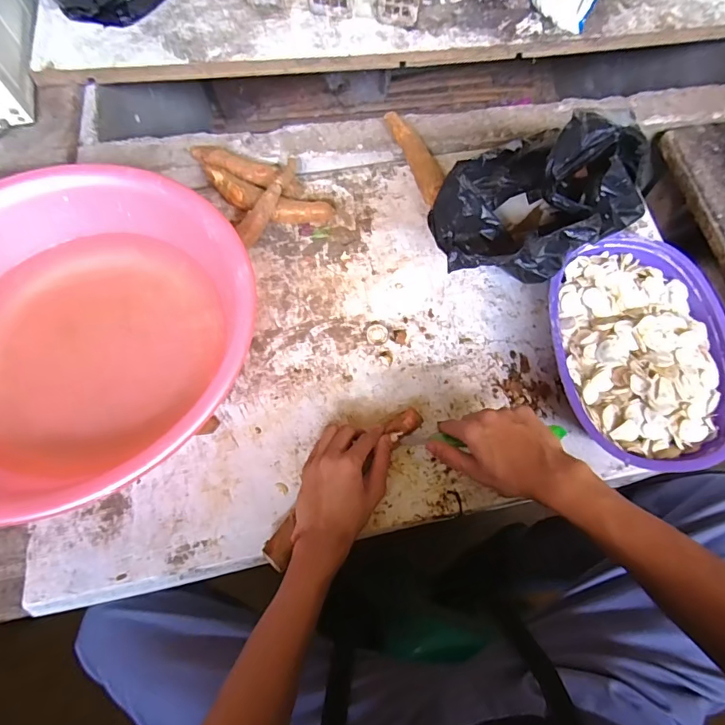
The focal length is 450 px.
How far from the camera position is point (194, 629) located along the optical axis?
526mm

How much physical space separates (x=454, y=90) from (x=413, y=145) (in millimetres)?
1162

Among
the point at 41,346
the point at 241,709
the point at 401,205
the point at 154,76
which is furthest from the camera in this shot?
the point at 154,76

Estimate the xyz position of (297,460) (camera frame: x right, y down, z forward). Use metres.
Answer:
(-0.078, 0.119, 0.543)

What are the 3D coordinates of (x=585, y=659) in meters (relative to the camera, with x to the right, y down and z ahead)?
(0.224, 0.298, 0.425)

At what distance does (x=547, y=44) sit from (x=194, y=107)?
3.230 feet

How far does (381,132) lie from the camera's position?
29.18 inches

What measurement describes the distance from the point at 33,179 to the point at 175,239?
0.17 m

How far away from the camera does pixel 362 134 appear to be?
743 mm

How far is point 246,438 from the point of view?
0.55 metres

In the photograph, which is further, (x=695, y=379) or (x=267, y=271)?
(x=267, y=271)

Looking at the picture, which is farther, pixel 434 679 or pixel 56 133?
pixel 56 133

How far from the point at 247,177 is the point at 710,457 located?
0.71 m

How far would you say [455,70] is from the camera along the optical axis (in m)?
1.63

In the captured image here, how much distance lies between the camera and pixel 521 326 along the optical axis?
24.10 inches

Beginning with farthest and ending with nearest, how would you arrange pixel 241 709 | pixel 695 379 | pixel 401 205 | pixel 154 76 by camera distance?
pixel 154 76 → pixel 401 205 → pixel 695 379 → pixel 241 709

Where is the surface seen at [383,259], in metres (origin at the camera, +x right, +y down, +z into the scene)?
(0.032, -0.152, 0.661)

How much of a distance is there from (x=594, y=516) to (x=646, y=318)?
28.3 cm

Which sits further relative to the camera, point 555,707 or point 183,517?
point 183,517

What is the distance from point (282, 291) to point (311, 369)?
129 millimetres

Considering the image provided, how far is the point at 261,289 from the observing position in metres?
0.64

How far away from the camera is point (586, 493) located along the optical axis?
0.38 metres

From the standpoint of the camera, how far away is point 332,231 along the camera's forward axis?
682 mm
